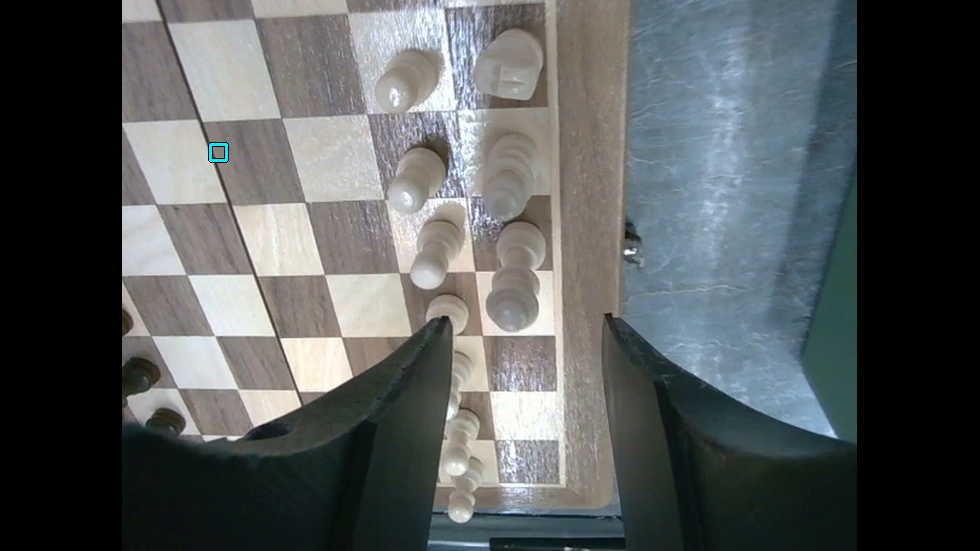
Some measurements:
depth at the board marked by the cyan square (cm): 18
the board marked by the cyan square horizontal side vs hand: left
